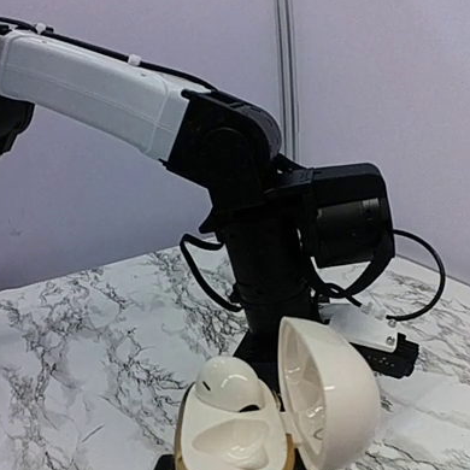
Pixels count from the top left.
Input: If a divider were set up midway between the lid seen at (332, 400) and the white earbud seen at (227, 382), which compartment would the white earbud seen at (227, 382) end up in, from the camera's view: left or right?
Output: Left.
Input: Cutting the photo along a vertical line between the lid and the white earbud seen at (227, 382), which half, left or right, would the lid end up in?
Output: Right.
